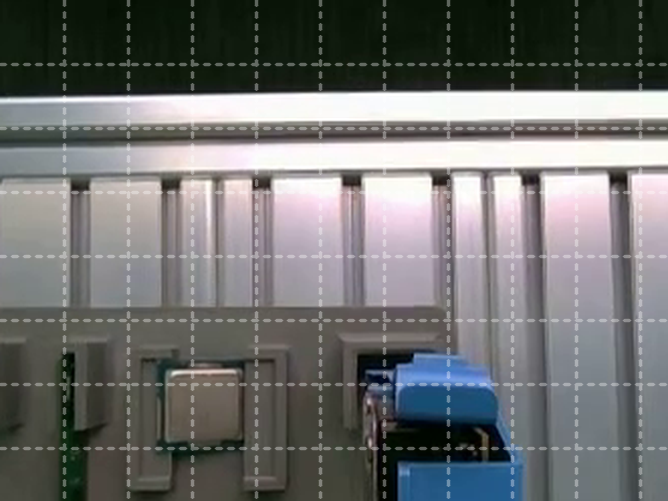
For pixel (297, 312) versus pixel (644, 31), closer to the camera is pixel (297, 312).
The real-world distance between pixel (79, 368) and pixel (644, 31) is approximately forty-three inches.
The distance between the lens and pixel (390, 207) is fourteen inches.
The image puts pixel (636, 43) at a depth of forty-seven inches.
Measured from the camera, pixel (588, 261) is fourteen inches away.
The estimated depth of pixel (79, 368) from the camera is twelve inches.
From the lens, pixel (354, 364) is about thirteen inches away.
